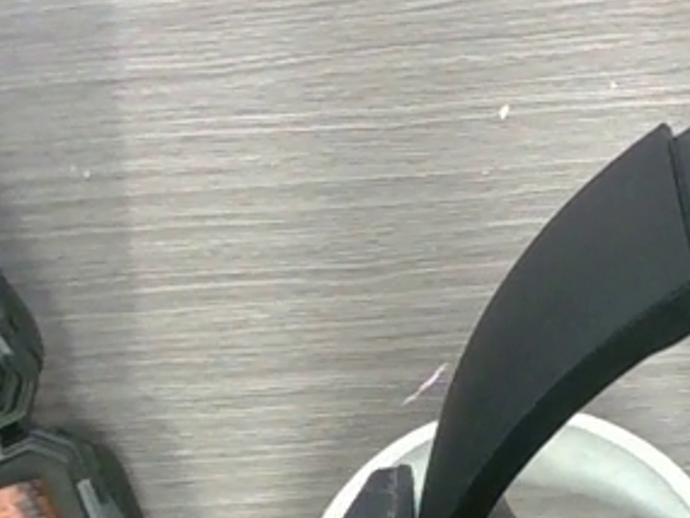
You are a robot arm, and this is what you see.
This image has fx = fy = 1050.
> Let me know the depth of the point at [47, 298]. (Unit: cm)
It's roughly 47.3 cm from the lens.
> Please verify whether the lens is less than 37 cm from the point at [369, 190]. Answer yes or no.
No.
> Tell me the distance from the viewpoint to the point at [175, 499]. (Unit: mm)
About 449 mm from the camera.
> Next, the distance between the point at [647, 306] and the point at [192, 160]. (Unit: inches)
Roughly 15.9 in in a straight line.
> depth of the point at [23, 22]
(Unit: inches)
I'd estimate 19.6 in.
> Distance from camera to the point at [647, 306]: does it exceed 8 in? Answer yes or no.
No.
